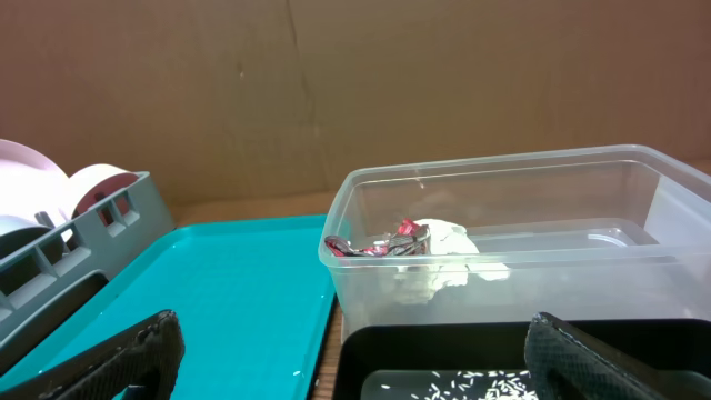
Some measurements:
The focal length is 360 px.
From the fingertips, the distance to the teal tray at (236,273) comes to 0.393 metres.
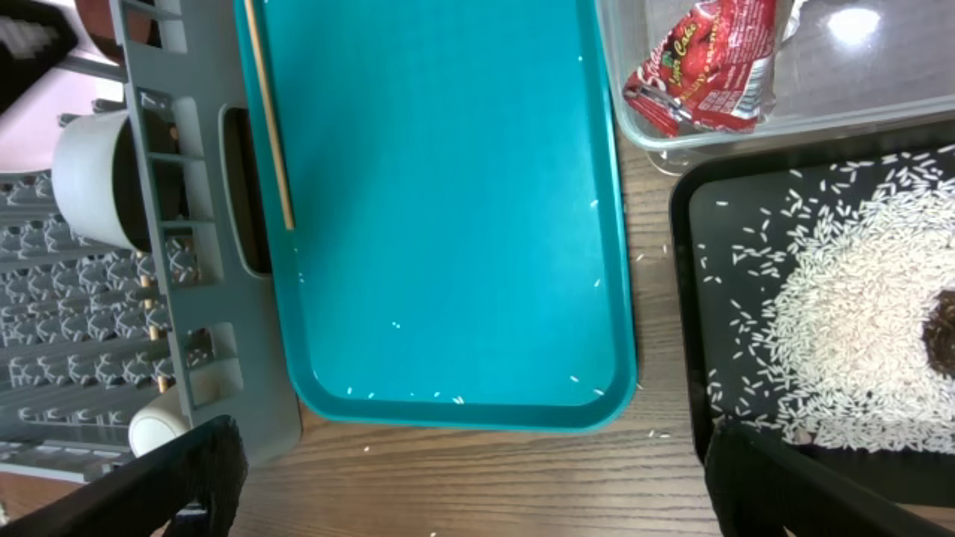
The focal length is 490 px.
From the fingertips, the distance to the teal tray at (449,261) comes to 0.281 metres.
